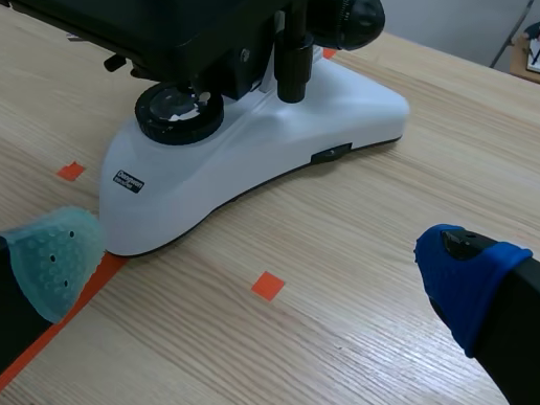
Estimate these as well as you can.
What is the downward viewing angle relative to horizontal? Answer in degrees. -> 51 deg
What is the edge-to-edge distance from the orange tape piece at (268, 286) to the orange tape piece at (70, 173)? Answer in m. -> 0.194m
